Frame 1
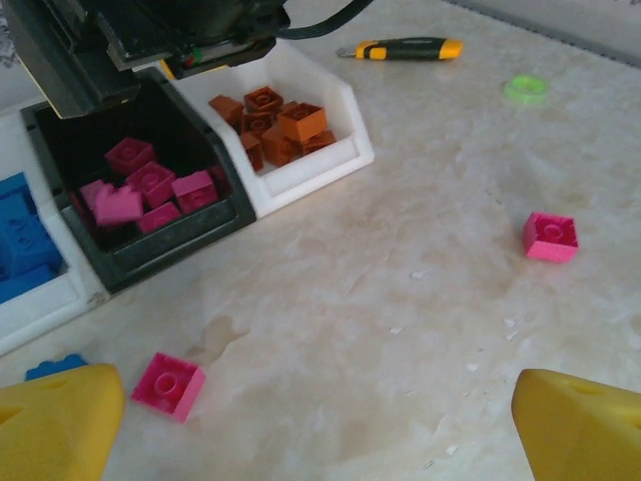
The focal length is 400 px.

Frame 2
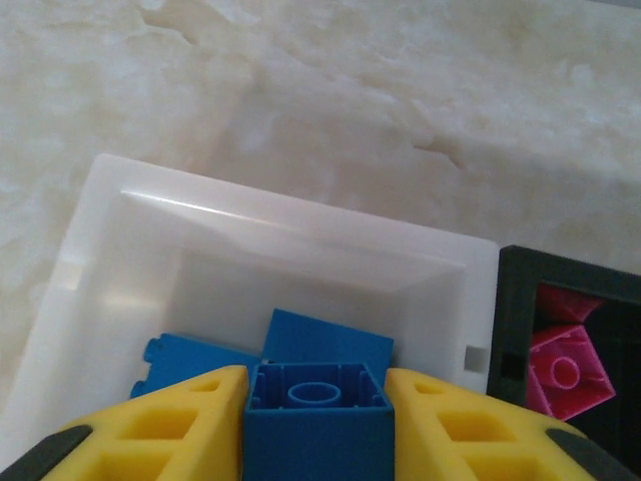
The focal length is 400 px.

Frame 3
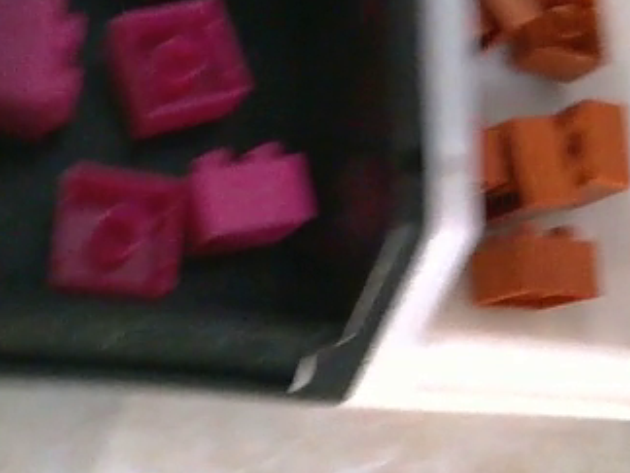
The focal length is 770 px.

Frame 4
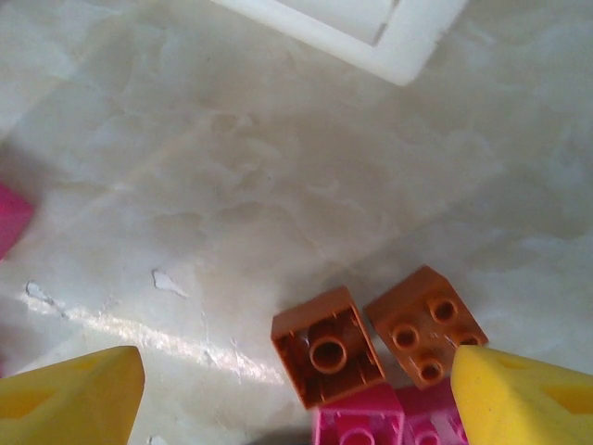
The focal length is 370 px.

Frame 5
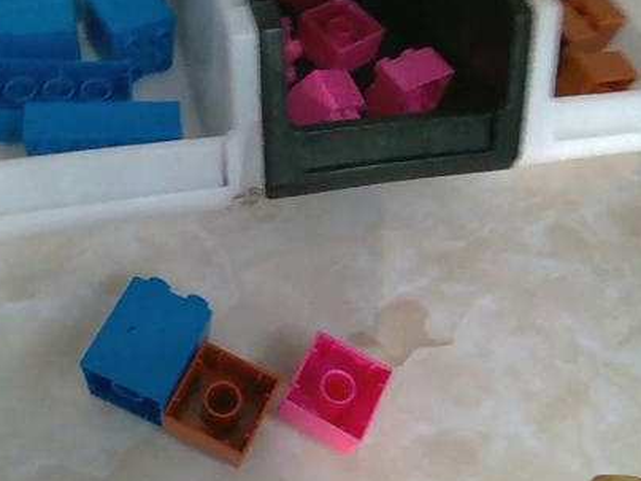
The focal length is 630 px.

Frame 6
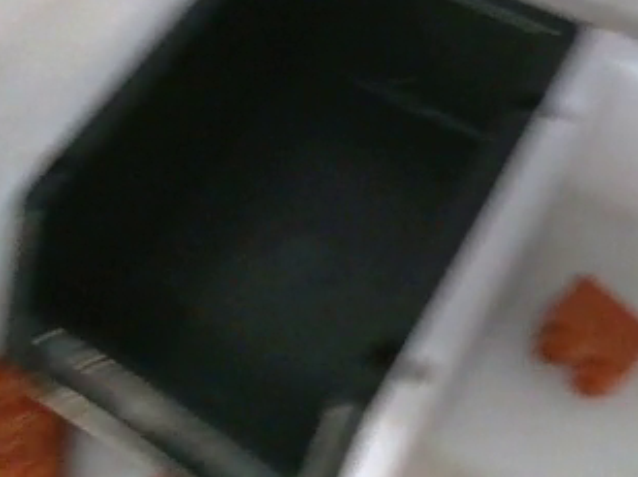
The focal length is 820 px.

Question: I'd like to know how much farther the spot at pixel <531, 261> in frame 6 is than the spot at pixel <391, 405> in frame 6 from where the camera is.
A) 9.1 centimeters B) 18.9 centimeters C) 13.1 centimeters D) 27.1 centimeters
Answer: A) 9.1 centimeters

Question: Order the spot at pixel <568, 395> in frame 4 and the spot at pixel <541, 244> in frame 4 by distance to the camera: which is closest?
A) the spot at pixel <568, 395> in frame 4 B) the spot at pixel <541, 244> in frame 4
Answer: A) the spot at pixel <568, 395> in frame 4

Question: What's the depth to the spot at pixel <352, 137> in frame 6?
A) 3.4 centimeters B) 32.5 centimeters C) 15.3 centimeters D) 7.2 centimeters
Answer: B) 32.5 centimeters

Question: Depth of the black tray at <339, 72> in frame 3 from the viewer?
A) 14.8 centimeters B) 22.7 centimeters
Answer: B) 22.7 centimeters

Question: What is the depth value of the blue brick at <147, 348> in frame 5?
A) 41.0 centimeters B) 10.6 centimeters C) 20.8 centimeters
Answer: C) 20.8 centimeters

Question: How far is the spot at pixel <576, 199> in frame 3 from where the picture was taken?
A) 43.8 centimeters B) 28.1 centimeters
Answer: B) 28.1 centimeters

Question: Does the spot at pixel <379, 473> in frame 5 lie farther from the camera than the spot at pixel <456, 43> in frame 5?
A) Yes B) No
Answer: B) No

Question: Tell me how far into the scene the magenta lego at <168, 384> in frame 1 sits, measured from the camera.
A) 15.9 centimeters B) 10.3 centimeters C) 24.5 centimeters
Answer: C) 24.5 centimeters

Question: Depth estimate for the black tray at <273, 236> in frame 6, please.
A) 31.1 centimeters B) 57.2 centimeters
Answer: A) 31.1 centimeters

